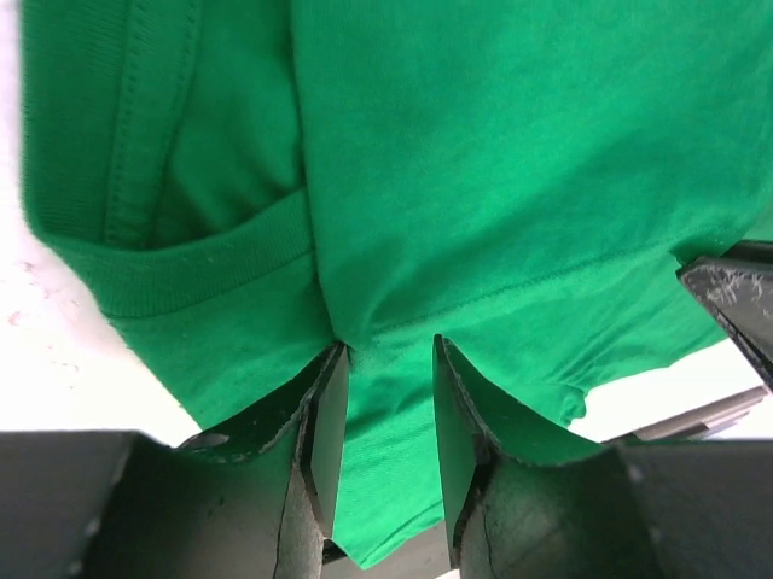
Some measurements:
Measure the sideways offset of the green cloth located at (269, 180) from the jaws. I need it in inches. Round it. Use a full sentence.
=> For the fingers to line up with the green cloth located at (269, 180), the hand should shift 1 in left.
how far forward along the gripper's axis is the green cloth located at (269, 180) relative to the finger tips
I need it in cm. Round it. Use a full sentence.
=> Along the gripper's pointing direction, the green cloth located at (269, 180) lies ahead of the fingertips by 1 cm.
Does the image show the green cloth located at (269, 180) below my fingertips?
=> No.
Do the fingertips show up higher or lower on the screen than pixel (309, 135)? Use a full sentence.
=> In the image, the fingertips appear lower than pixel (309, 135).
